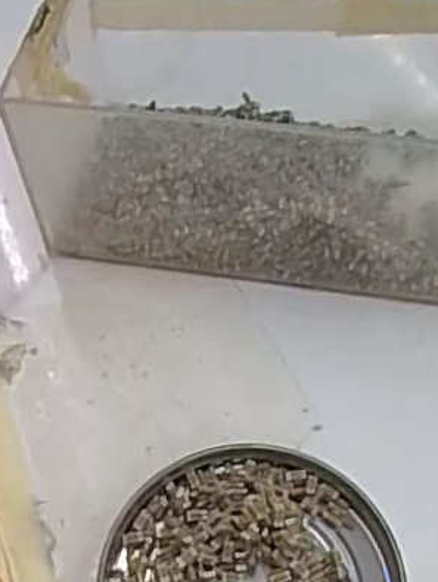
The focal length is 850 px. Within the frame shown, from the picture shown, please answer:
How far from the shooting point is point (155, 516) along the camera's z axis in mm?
238

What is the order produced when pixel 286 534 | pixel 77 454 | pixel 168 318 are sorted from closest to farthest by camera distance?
pixel 286 534
pixel 77 454
pixel 168 318

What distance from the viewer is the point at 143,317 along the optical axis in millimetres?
287

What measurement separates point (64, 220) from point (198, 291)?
0.05 m

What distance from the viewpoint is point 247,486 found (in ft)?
0.79

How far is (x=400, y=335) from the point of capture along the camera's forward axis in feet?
0.92

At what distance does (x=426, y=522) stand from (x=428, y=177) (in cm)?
13.2

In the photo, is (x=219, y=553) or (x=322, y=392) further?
(x=322, y=392)

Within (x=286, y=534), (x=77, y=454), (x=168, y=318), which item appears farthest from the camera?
(x=168, y=318)

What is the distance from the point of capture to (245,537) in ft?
0.76

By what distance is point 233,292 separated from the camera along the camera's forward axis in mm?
294

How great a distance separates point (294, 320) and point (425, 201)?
69mm

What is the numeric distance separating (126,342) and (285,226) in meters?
0.07

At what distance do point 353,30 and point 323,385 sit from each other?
129mm

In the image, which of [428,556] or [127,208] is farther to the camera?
[127,208]

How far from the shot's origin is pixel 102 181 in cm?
31.6

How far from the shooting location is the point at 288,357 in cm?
27.6

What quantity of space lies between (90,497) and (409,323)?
0.12 meters

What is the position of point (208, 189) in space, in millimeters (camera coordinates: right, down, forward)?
(-4, -35, 294)

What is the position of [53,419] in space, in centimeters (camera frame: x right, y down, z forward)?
(-5.2, 4.1, 26.4)

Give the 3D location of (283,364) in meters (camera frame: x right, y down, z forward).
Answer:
(0.021, 0.024, 0.274)

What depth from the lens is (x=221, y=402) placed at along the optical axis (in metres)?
0.27

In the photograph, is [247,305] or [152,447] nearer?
[152,447]
